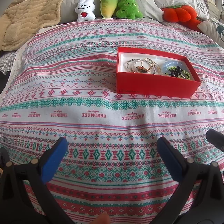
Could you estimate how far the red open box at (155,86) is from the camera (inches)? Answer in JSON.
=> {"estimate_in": 7.3}
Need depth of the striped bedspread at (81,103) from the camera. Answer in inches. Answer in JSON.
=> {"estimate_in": 7.3}
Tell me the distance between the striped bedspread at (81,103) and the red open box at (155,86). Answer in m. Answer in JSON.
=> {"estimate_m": 0.142}
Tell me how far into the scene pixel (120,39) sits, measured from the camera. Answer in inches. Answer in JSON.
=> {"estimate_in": 12.2}
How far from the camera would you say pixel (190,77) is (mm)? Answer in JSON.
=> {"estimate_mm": 180}
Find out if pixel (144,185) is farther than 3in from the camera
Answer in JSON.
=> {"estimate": true}
